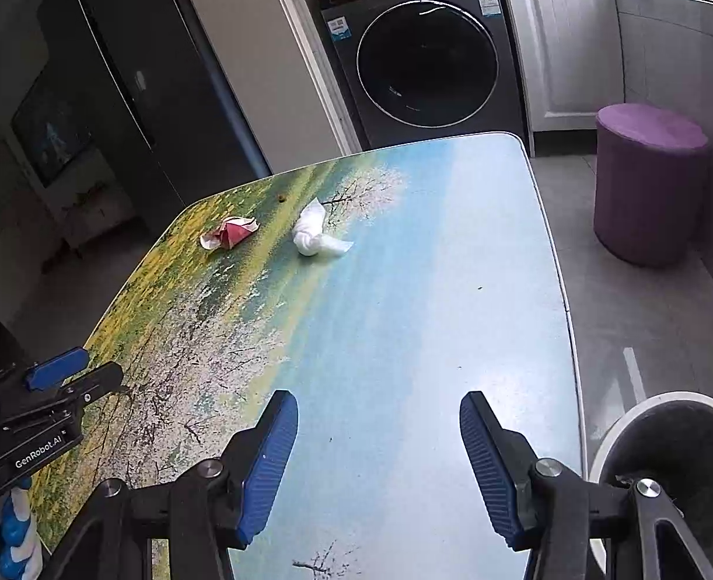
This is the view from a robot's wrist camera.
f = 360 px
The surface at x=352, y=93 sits 117.5 centimetres from the camera.
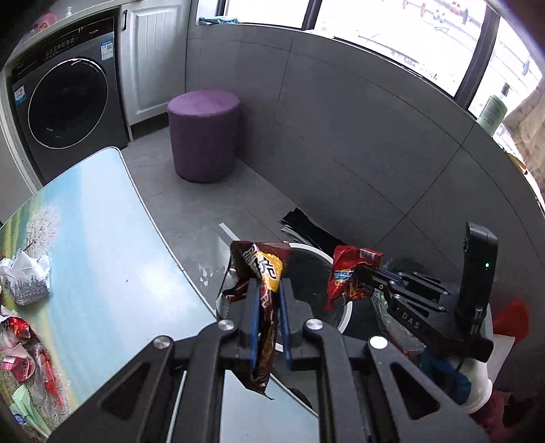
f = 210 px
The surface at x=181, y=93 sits 104.9 centimetres from the camera.
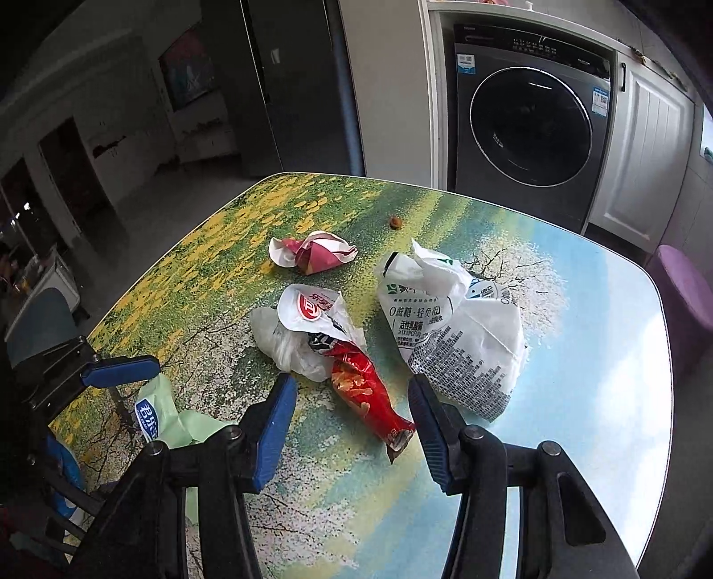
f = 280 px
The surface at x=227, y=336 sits 20.2 centimetres from the camera.
